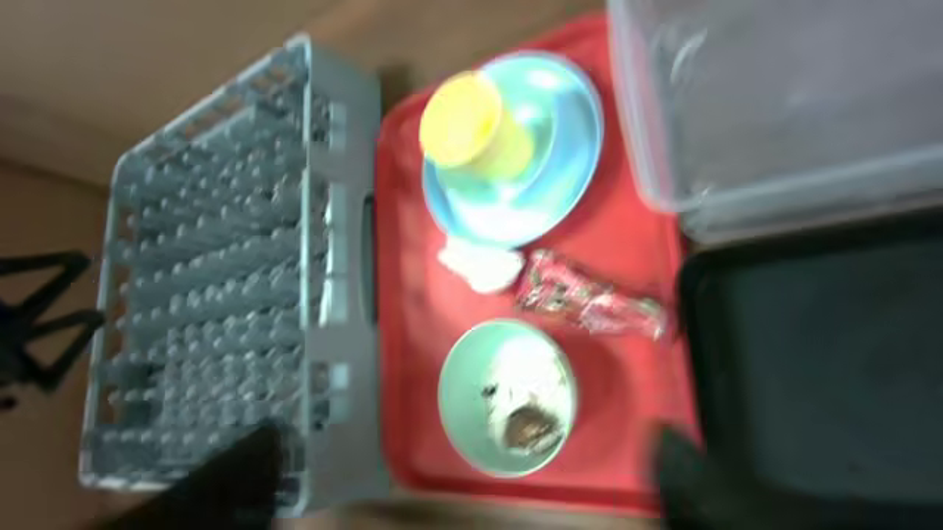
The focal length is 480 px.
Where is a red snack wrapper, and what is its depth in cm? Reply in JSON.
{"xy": [557, 293], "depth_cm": 40.4}
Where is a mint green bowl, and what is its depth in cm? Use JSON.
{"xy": [479, 348], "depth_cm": 41.8}
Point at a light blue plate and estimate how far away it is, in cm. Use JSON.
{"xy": [506, 218], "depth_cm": 44.7}
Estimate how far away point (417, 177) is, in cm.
52.3
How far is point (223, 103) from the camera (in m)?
0.605
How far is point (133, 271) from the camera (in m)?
0.702
